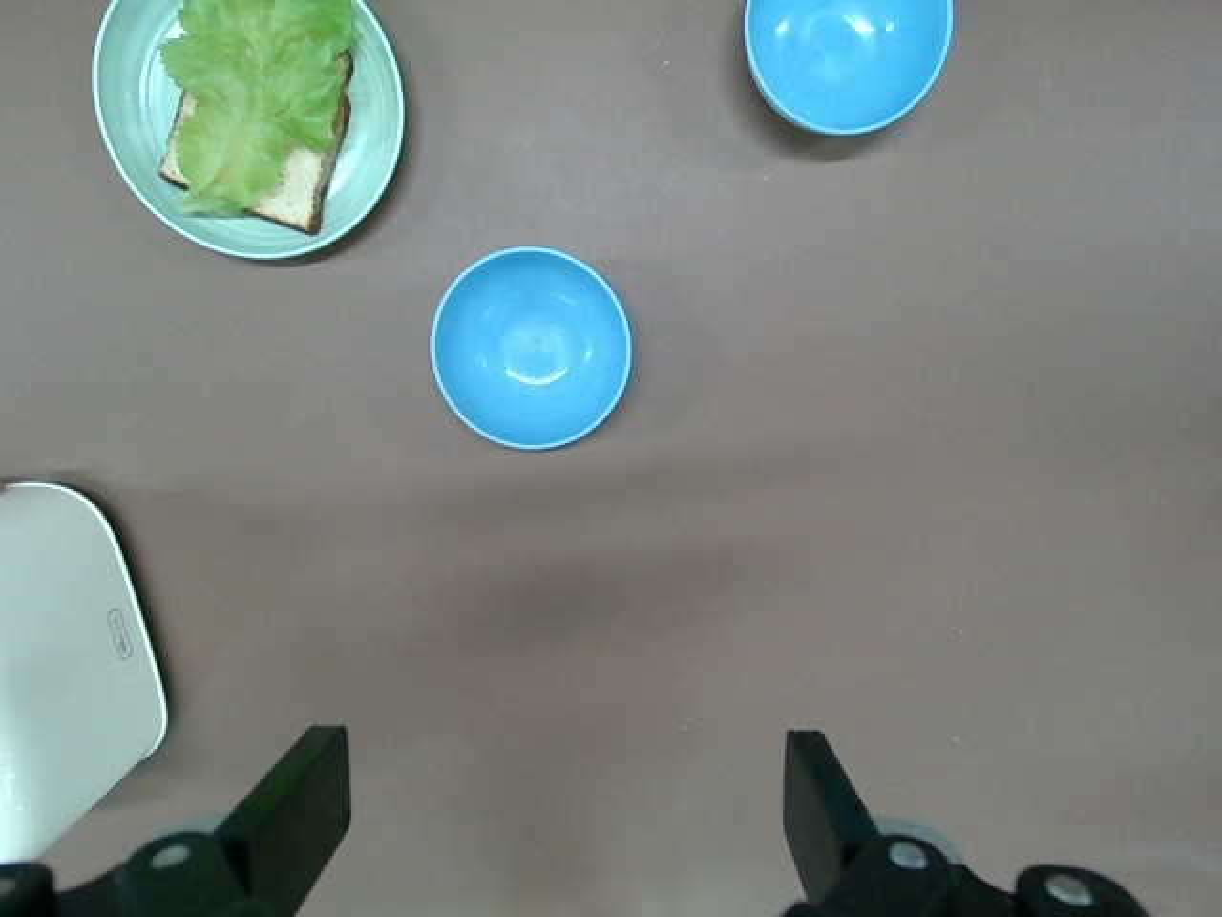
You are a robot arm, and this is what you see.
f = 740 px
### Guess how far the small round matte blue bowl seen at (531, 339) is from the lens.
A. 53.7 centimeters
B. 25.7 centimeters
A

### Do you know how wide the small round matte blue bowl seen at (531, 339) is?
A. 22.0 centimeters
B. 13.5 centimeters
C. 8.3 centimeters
B

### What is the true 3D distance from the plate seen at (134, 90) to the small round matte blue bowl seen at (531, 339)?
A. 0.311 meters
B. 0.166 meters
A

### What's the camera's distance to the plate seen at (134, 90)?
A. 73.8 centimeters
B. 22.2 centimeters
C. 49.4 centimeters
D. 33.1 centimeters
C

